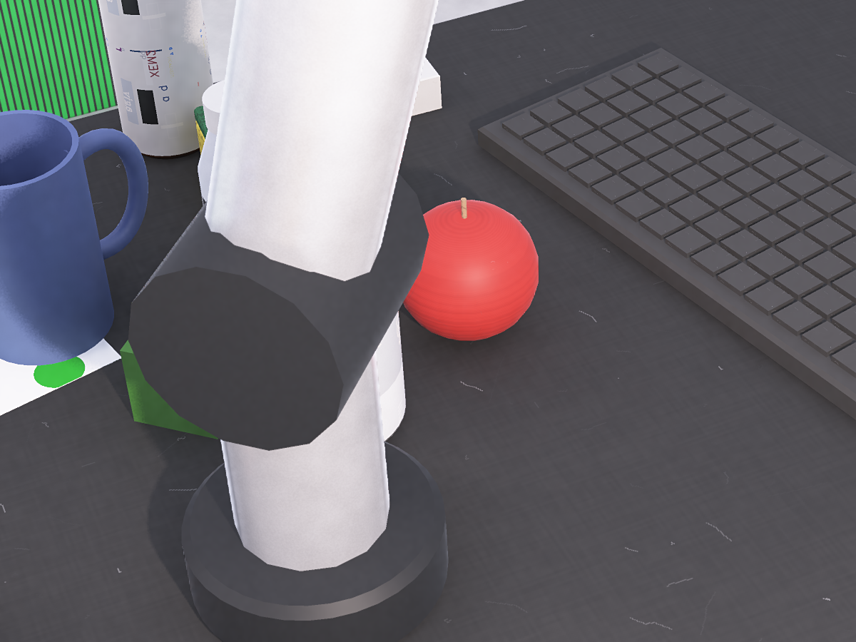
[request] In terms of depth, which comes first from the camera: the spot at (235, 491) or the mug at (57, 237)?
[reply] spot at (235, 491)
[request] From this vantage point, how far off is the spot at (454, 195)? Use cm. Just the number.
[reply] 98.9
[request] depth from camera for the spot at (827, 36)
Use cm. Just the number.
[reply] 109.2
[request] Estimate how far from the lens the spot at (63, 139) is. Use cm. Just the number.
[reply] 88.0
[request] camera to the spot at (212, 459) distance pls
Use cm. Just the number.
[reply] 84.2
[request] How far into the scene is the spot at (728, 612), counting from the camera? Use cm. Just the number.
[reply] 75.6
